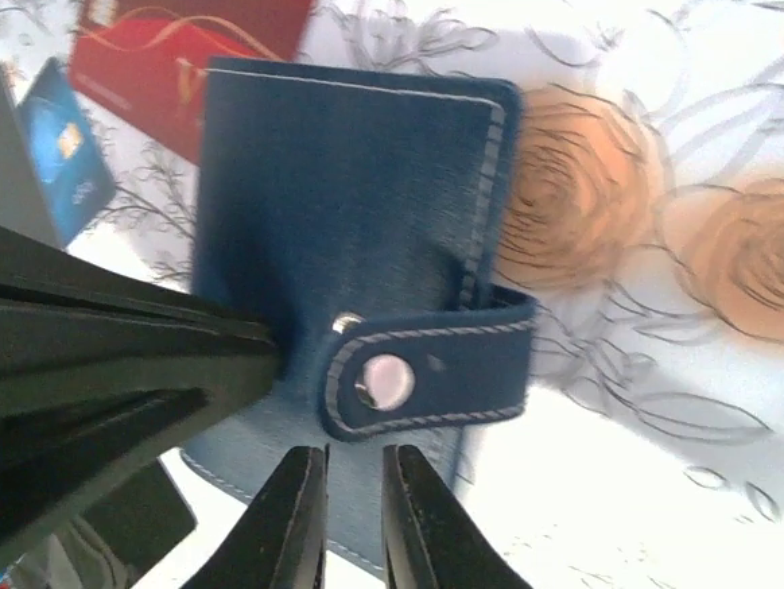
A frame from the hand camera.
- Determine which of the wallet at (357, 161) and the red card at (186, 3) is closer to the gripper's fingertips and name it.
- The wallet
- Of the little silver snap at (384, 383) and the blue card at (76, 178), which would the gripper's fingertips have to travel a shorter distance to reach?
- The little silver snap
